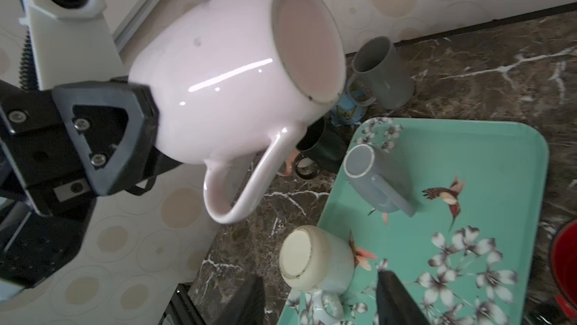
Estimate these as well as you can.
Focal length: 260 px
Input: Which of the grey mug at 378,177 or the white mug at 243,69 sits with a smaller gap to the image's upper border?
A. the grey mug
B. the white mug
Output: B. the white mug
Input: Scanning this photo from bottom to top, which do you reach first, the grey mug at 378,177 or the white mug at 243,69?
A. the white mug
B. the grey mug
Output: B. the grey mug
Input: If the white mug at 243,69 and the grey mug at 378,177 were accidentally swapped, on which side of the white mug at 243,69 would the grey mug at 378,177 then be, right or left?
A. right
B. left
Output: B. left
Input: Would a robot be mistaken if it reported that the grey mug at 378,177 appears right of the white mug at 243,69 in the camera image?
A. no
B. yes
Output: A. no
